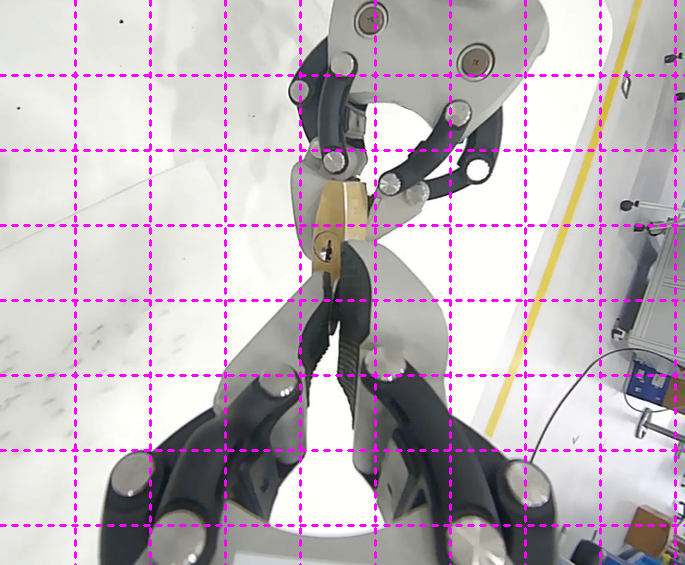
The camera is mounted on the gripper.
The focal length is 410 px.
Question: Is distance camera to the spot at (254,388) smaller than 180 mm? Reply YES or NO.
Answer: YES

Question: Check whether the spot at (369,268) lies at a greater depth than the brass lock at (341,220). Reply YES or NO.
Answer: NO

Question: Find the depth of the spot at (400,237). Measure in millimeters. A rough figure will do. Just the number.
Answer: 380

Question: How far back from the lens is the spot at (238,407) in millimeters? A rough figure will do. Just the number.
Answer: 82

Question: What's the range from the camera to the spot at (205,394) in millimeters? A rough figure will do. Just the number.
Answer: 291

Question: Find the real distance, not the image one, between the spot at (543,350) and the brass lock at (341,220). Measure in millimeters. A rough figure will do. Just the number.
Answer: 2409

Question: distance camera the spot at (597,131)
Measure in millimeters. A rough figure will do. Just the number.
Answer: 2150

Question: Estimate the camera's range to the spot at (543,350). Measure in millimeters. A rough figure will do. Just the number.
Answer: 2256

